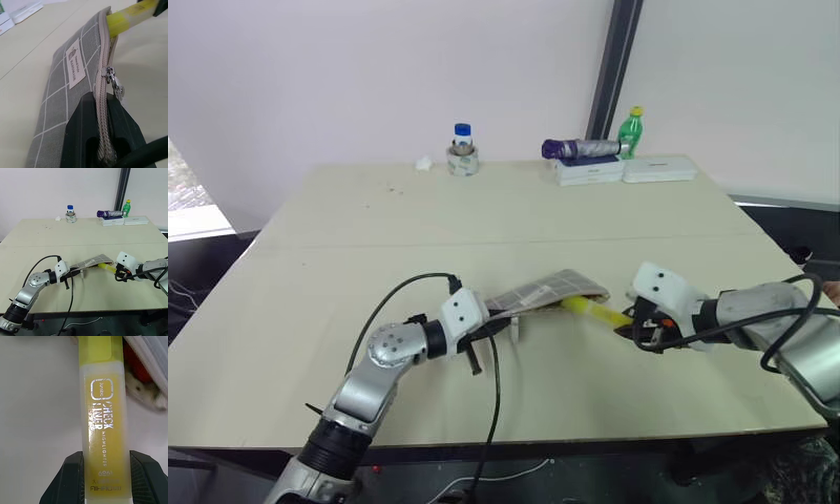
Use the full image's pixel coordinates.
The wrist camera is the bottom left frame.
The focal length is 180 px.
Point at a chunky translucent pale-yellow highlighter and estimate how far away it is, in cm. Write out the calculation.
Pixel: (103, 421)
Endpoints: (81, 421), (125, 419)
Apparent span = √((125 - 81)² + (421 - 419)²) = 44 px
Actual span ≈ 2.2 cm
Distance from the camera = focal length · actual span / apparent span = 180 · 2.2 / 44 = 9.0 cm
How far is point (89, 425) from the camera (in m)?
0.092
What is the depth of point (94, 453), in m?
0.090
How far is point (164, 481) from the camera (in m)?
0.066
